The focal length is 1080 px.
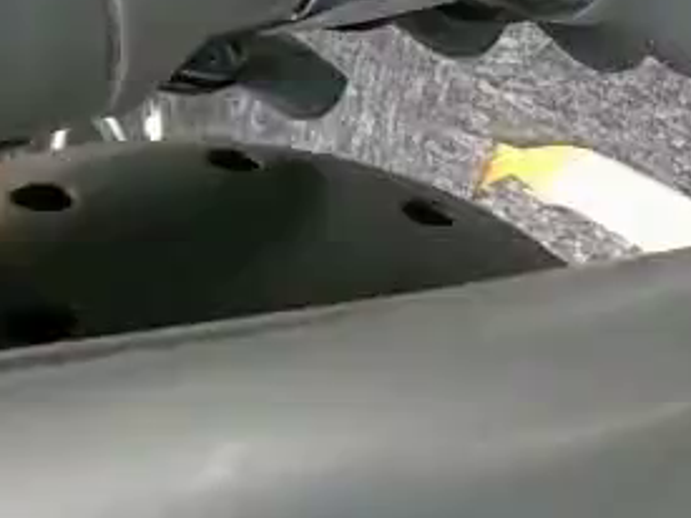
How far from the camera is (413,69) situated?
800mm

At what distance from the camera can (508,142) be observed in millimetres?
757

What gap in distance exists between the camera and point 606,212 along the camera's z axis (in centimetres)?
71.2

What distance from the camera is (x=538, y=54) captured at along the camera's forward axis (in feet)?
2.37

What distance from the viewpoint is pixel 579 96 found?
27.91 inches
